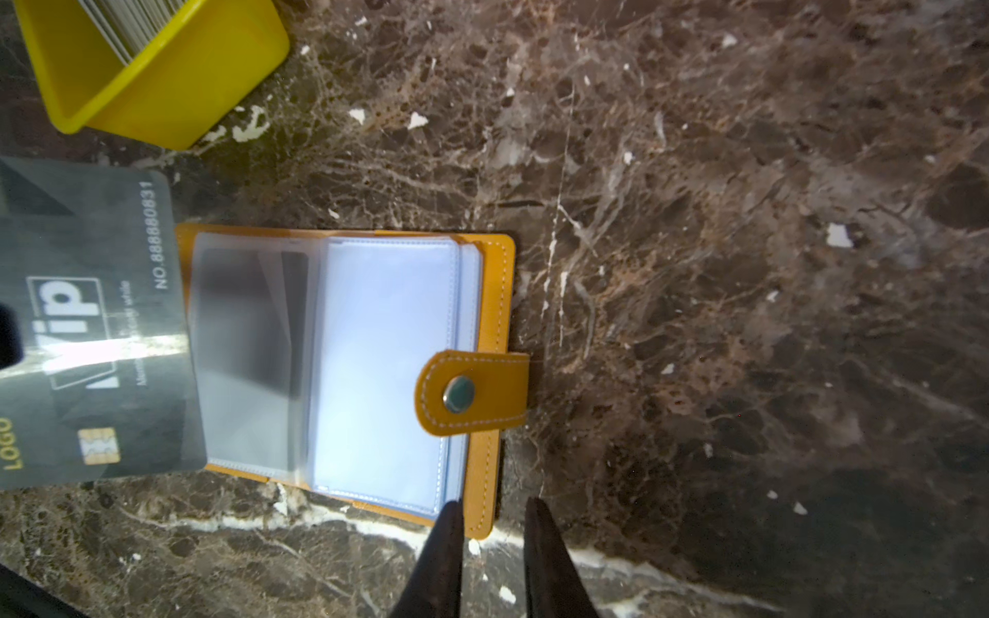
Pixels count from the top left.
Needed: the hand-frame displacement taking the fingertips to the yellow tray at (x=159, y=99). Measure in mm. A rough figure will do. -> Left by 130 mm / up by 99 mm / forward by 100 mm
